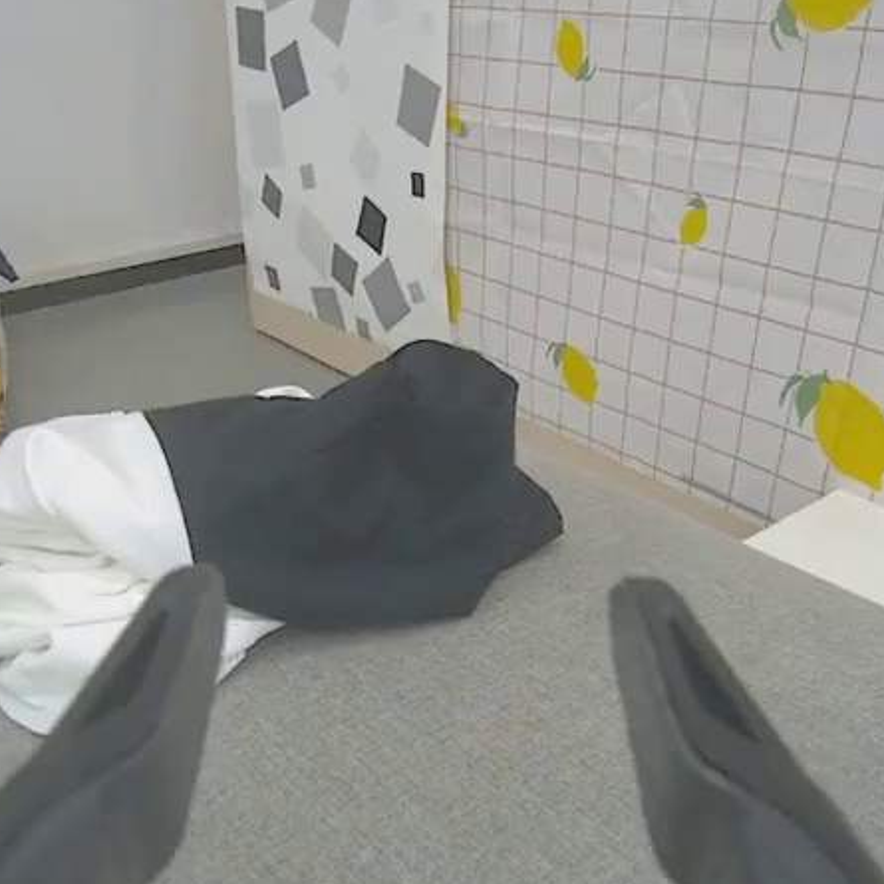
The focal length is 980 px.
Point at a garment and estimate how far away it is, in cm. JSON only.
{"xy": [358, 499], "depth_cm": 36.0}
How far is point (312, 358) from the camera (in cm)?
159.6
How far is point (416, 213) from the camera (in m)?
1.25
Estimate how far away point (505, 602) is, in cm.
39.1
